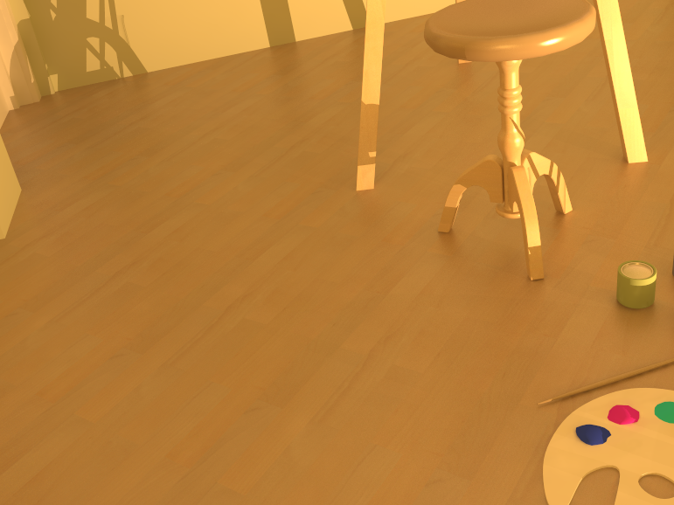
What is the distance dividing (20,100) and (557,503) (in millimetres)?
2932

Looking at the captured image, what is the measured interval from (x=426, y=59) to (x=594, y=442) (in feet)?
6.84

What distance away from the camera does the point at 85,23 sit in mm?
3338

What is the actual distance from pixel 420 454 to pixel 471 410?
5.5 inches

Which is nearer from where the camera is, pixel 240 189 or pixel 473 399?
pixel 473 399

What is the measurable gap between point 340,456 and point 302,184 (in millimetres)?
1088

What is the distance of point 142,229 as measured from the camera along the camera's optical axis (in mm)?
2203

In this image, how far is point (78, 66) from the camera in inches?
135

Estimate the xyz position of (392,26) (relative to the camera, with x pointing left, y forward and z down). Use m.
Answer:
(-0.25, 3.56, -1.05)

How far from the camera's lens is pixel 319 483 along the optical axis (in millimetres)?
1334

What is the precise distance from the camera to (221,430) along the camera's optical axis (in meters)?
1.47

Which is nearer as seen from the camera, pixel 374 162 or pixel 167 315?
pixel 167 315

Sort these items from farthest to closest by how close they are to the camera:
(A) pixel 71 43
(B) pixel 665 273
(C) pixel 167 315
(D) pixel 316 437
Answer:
(A) pixel 71 43, (C) pixel 167 315, (B) pixel 665 273, (D) pixel 316 437

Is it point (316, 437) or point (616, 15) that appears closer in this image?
point (316, 437)

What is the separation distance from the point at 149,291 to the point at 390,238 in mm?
619

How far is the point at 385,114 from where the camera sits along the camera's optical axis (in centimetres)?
267

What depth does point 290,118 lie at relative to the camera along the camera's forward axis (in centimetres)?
277

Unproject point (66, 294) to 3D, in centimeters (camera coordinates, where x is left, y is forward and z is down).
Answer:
(69, 196, 11)

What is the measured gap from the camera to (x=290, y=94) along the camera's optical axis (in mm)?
2980

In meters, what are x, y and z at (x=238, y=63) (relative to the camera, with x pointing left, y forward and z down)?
(0.44, 3.42, -0.85)

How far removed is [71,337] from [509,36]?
1173 millimetres

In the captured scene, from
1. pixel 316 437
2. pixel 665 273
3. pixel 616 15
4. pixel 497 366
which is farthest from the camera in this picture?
pixel 616 15

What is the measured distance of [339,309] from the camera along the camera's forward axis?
5.73 ft
